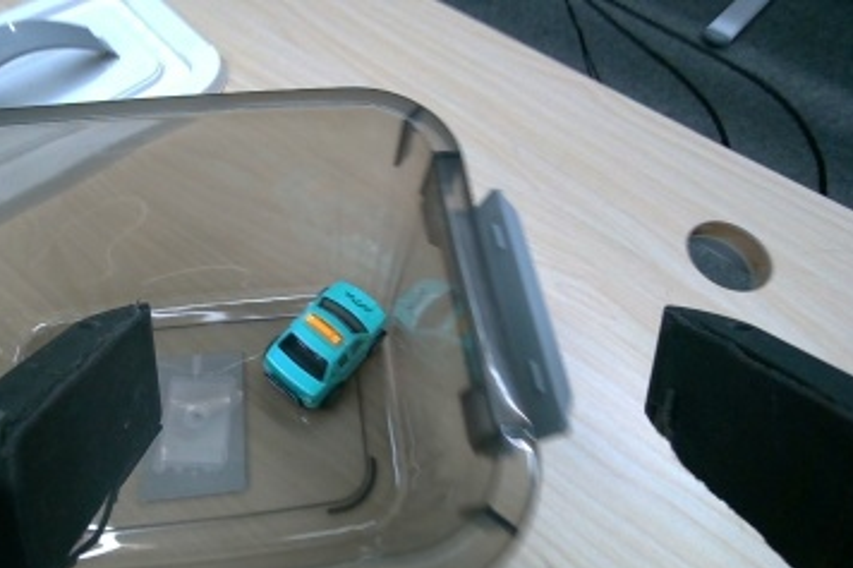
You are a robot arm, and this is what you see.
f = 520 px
Based on the photo, the length of the small teal toy car at [315, 355] is estimated at 6.2 cm.
The estimated width of the small teal toy car at [315, 355] is 3.7 cm.
The z-distance from the camera to the grey arched handle at [25, 37] is 33.0 cm.
The depth of the small teal toy car at [315, 355] is 24.2 cm.
From the small teal toy car at [315, 355] to the grey arched handle at [25, 37] it is 28.5 cm.
